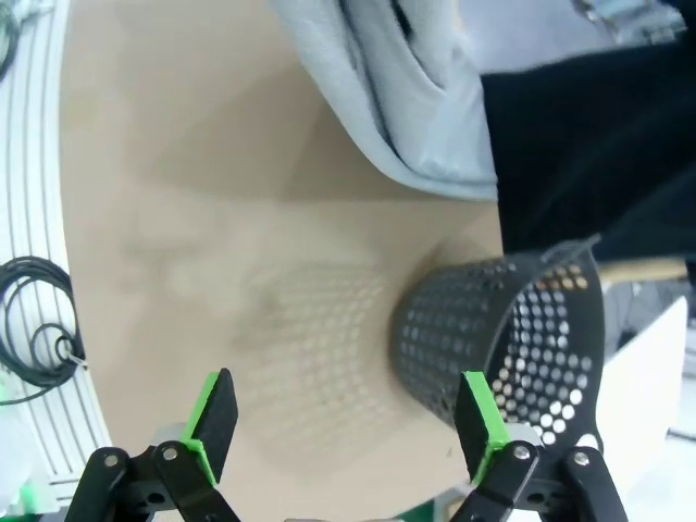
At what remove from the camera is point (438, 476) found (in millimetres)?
560

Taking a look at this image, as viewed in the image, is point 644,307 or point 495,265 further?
point 644,307

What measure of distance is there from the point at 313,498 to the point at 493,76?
71.2 cm

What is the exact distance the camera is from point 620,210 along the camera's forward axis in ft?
1.476

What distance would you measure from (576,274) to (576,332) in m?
0.089

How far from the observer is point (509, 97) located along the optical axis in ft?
1.813

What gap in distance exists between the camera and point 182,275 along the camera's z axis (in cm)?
39.2

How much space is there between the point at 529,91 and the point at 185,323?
0.575 meters

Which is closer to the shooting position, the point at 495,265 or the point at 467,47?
the point at 495,265

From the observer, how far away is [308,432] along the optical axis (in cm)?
46.1

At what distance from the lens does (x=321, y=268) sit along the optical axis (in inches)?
18.18

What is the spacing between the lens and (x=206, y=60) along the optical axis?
1.275ft

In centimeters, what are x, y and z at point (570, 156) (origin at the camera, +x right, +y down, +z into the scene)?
(31.4, -16.4, 48.1)

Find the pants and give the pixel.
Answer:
[370, 76]

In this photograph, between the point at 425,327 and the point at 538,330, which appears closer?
the point at 425,327

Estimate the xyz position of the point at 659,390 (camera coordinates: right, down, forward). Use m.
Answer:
(1.139, 0.436, 1.073)

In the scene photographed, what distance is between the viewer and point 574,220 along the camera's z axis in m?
0.520

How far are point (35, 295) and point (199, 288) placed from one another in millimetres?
264
